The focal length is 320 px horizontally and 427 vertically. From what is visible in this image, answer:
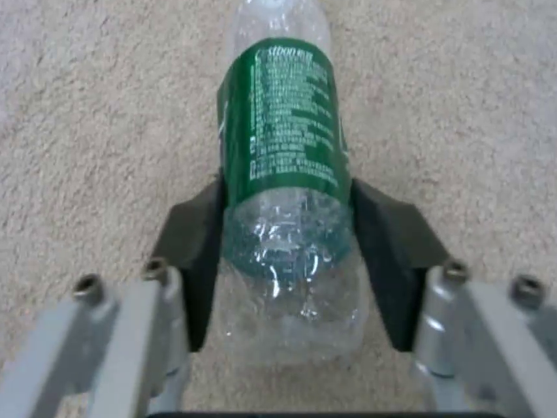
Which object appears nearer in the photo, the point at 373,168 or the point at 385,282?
the point at 385,282

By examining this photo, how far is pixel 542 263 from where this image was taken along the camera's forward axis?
0.154m

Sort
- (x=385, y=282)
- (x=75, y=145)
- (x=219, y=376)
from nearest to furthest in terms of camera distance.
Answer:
(x=385, y=282), (x=219, y=376), (x=75, y=145)

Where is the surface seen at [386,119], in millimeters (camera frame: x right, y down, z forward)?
(58, -37, 176)

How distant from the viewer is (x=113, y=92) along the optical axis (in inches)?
7.31

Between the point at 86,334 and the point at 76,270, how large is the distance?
10.2 cm

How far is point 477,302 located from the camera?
0.070 meters

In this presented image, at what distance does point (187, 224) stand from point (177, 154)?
0.090 meters

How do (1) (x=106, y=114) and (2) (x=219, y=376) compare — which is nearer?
(2) (x=219, y=376)

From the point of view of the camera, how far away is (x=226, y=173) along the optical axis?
12.2 centimetres

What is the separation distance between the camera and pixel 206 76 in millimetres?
190

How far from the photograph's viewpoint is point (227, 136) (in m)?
0.126

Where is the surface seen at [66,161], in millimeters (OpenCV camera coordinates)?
(-119, -20, 174)

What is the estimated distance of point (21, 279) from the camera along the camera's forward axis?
0.508ft

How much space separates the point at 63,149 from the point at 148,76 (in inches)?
2.26

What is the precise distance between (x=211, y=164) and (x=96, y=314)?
0.107 meters

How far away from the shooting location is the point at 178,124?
0.181 metres
